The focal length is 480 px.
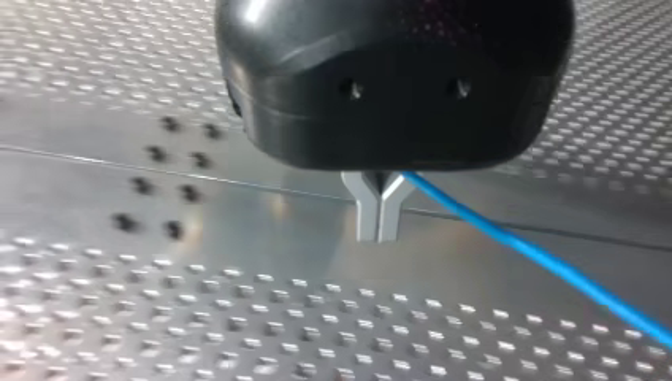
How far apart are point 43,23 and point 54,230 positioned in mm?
230

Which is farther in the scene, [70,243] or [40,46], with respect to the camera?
[40,46]

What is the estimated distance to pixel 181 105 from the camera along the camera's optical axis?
0.368 meters

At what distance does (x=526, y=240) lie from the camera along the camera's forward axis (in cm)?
32.3

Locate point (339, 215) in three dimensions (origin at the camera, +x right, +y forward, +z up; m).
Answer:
(-0.001, 0.319, -0.006)

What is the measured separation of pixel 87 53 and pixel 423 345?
347 mm

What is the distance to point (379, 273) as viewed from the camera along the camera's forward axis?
0.963 ft

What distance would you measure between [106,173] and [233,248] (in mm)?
103

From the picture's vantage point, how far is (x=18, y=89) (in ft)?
1.174

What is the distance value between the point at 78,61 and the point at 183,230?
0.195 metres

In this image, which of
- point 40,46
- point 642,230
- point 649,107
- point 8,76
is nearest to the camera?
point 642,230

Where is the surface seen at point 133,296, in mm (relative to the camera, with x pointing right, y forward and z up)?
(-114, 266, -50)

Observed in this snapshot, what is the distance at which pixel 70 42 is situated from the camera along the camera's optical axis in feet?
1.312

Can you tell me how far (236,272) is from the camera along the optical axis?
11.15 inches

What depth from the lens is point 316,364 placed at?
0.833ft

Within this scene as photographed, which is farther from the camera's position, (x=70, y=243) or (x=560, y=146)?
(x=560, y=146)

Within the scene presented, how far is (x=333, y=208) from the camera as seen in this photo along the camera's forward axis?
0.322 meters
